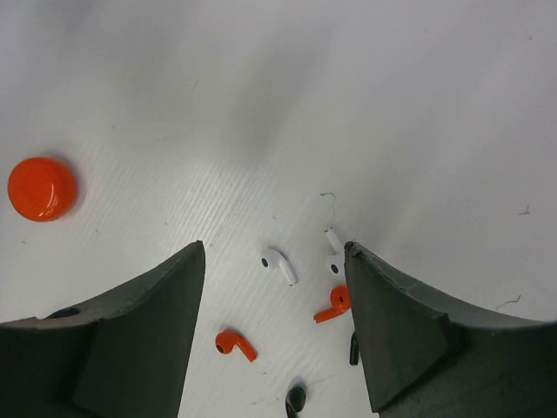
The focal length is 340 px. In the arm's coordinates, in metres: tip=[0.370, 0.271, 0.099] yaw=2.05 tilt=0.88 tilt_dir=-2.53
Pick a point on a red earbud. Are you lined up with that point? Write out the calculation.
Red earbud: at (224, 341)
Where the gripper would land if it went straight down: (293, 231)
Gap right in the image ≈ -0.047 m
Gap up in the image ≈ -0.078 m
Image right, in the arm's axes = (cos(yaw), sin(yaw)) = (cos(2.05), sin(2.05)) = (-0.461, 0.887)
Image up, in the arm's axes = (-sin(yaw), cos(yaw)) = (-0.887, -0.461)
Move = gap right × image right + gap up × image up = -0.047 × (-0.461, 0.887) + (-0.078) × (-0.887, -0.461) = (0.091, -0.006) m
Target = tip + move = (0.370, 0.271) + (0.091, -0.006) = (0.461, 0.265) m
Length of the move = √(0.091² + (-0.006)²) = 0.091 m
Lined up (within 0.02 m)? 0.091 ≥ 0.02, so no
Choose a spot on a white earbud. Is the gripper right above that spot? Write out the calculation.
White earbud: at (271, 259)
Where the gripper would land if it went straight down: (293, 231)
Gap right in the image ≈ -0.014 m
Gap up in the image ≈ -0.019 m
Image right, in the arm's axes = (cos(yaw), sin(yaw)) = (cos(2.05), sin(2.05)) = (-0.461, 0.887)
Image up, in the arm's axes = (-sin(yaw), cos(yaw)) = (-0.887, -0.461)
Move = gap right × image right + gap up × image up = -0.014 × (-0.461, 0.887) + (-0.019) × (-0.887, -0.461) = (0.023, -0.004) m
Target = tip + move = (0.370, 0.271) + (0.023, -0.004) = (0.393, 0.267) m
Length of the move = √(0.023² + (-0.004)²) = 0.023 m
Lined up (within 0.02 m)? 0.023 ≥ 0.02, so no
